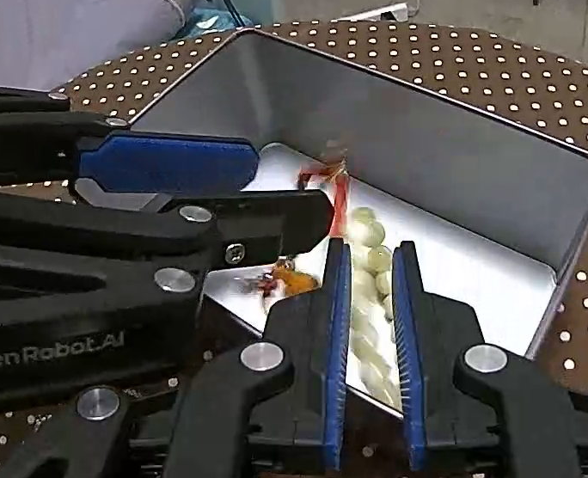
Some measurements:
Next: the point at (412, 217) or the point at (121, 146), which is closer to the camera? the point at (121, 146)
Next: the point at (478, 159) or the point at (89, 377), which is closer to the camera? the point at (89, 377)
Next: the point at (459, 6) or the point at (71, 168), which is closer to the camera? the point at (71, 168)
